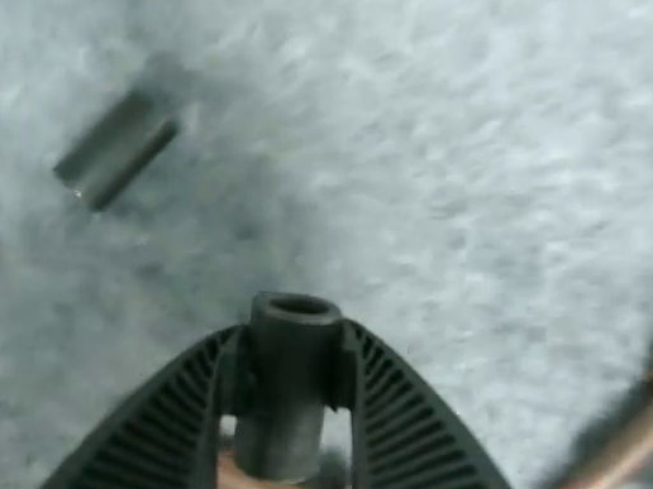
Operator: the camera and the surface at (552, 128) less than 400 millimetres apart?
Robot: yes
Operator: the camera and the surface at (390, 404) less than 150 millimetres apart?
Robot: yes
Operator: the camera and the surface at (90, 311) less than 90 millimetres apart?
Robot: no
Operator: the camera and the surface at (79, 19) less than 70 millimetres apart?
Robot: no
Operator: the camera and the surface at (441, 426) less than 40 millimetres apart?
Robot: no
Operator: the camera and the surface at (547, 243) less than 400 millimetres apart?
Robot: yes
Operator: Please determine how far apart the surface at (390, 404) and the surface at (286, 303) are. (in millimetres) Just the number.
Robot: 38
